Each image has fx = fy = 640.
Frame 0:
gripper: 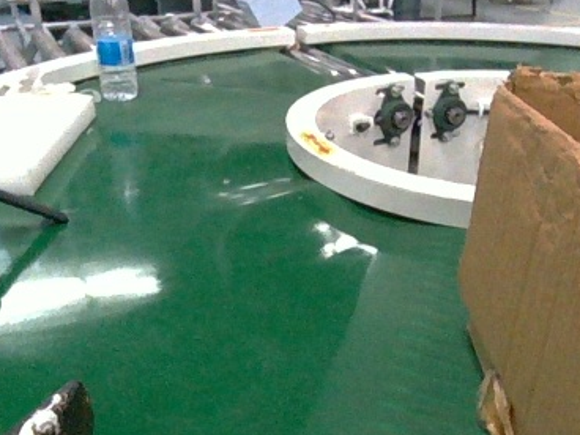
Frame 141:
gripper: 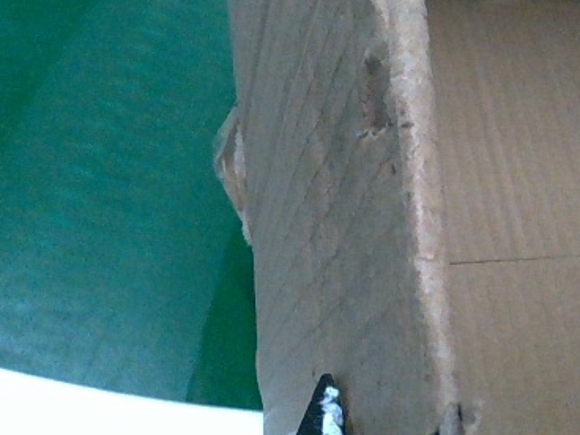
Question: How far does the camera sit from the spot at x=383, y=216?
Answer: 7.5 cm

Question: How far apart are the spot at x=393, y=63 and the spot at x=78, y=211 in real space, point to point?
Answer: 37.8 cm

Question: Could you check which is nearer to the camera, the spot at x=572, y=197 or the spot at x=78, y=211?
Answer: the spot at x=572, y=197

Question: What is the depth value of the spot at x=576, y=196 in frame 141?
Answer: 29.8 cm

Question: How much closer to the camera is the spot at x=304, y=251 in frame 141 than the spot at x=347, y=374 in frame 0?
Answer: 33.1 cm

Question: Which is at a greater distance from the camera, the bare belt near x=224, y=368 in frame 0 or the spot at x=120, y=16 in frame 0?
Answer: the spot at x=120, y=16 in frame 0

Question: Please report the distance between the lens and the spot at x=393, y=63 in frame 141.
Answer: 7.4 cm

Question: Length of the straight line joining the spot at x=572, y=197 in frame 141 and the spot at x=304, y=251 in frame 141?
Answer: 21.9 cm

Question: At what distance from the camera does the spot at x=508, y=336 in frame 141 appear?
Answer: 26.5 cm

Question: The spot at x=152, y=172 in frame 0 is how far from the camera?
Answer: 80.8 cm

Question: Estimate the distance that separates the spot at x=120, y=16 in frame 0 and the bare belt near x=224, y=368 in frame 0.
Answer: 75.7 cm

